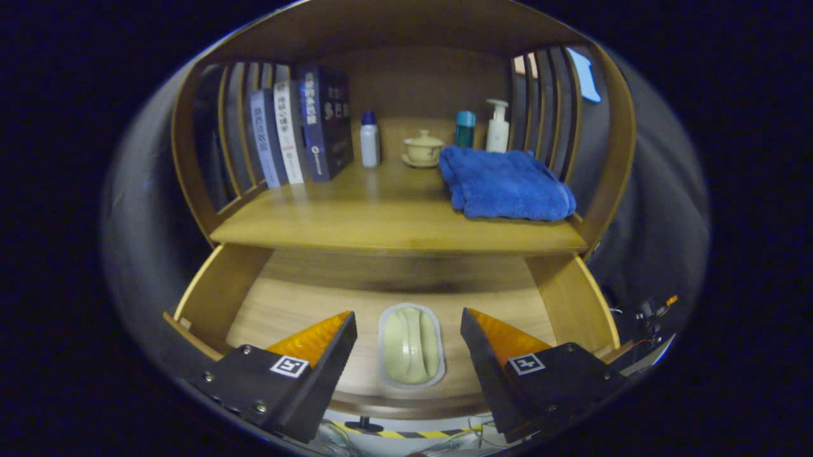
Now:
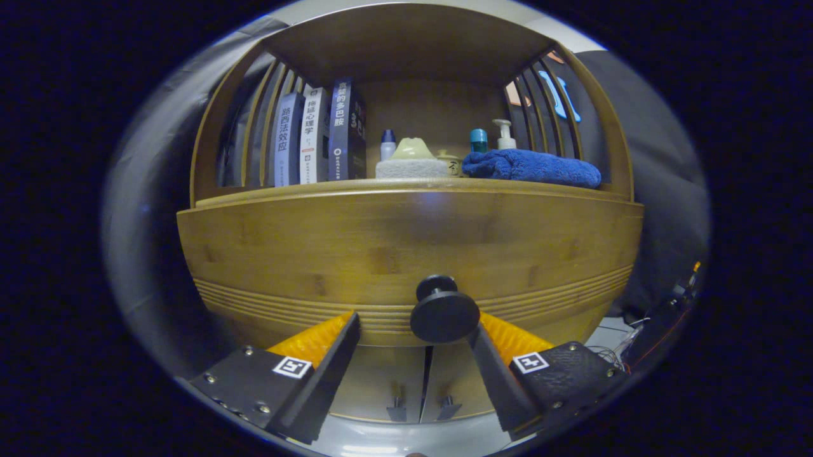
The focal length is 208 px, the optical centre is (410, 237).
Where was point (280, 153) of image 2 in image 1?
[263, 153]
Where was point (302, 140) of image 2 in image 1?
[280, 138]
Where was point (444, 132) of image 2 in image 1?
[435, 104]
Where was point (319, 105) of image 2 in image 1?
[288, 100]
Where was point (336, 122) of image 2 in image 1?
[309, 119]
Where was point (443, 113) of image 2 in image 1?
[435, 83]
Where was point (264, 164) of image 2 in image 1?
[250, 164]
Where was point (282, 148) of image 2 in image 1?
[264, 149]
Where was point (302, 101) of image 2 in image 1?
[271, 98]
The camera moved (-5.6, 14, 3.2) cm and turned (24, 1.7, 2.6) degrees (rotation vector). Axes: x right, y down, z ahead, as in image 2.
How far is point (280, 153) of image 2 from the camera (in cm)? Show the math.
In image 1: (263, 153)
Lens distortion: too large to triangulate
Depth ≈ 30.0 cm
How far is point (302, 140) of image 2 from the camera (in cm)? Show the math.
In image 1: (280, 138)
Lens distortion: too large to triangulate
Depth ≈ 30.5 cm
